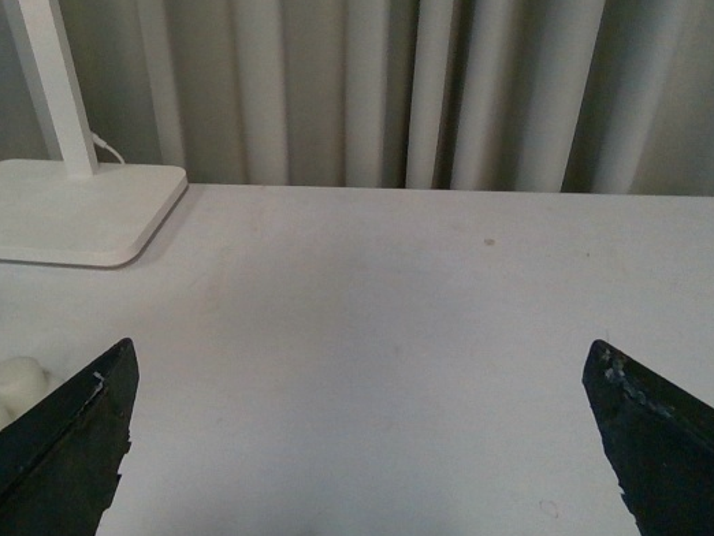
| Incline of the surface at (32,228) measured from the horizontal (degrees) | 1 |
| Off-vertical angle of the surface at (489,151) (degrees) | 1 |
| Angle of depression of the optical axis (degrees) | 34 |
